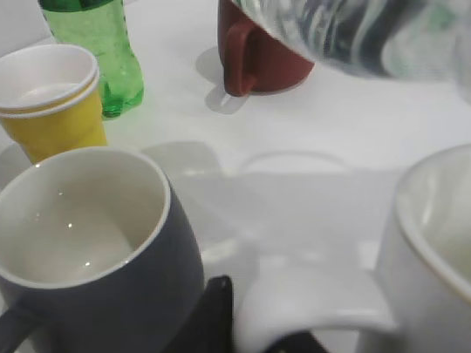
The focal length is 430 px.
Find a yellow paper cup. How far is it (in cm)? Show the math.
Position in the image: (66, 126)
Edges: (14, 140), (101, 109)
Apparent span = sqrt((101 - 14)^2 + (140 - 109)^2) = 92 px
True span: about 5.5 cm
Depth = focal length * true span / apparent span = 430 * 5.5 / 92 = 25.7 cm
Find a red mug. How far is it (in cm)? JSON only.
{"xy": [258, 63], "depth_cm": 35.3}
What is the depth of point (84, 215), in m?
0.23
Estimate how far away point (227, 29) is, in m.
0.35
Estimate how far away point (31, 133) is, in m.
0.25
